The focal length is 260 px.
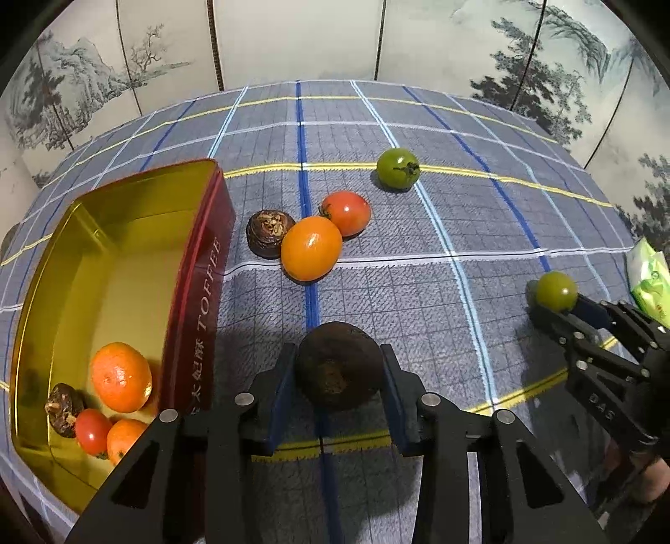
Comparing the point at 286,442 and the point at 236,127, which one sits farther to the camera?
the point at 236,127

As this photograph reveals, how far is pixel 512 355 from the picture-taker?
0.139 meters

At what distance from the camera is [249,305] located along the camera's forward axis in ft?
0.482

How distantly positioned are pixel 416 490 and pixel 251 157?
0.305 m

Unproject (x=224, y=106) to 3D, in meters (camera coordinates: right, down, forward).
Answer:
(-0.184, -0.293, 0.322)

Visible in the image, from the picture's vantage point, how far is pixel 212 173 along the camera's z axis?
14.1 centimetres

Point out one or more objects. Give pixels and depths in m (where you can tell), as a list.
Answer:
- small red tomato (92, 431)
- dark brown round fruit (338, 365): 0.104 m
- orange tomato (311, 248): 0.141 m

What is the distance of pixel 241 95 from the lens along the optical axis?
347 millimetres

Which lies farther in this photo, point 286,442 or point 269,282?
point 269,282

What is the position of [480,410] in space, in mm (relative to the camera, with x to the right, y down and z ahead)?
(87, 76, 122)

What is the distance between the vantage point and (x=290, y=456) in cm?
10.7

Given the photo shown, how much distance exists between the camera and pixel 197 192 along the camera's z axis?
0.563 feet

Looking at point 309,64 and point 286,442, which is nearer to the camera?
point 286,442

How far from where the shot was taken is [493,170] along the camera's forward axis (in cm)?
25.0

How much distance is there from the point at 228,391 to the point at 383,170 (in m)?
0.194

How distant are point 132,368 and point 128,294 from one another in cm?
7.8

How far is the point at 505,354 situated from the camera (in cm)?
14.0

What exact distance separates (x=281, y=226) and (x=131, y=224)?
0.161 m
